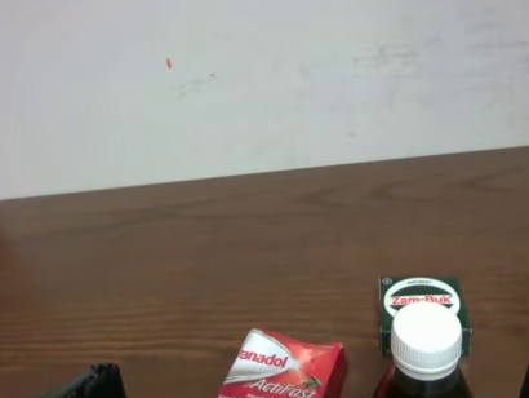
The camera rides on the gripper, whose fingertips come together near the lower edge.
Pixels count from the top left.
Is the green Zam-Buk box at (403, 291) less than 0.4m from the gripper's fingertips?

Yes.

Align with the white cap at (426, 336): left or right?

Right.

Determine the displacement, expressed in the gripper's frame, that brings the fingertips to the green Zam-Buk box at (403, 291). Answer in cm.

7.1cm right / 11.2cm down / 20.4cm forward.

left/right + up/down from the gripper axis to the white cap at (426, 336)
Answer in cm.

4.9cm right / 4.5cm down.

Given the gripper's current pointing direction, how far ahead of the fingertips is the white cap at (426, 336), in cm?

Around 7.0cm.

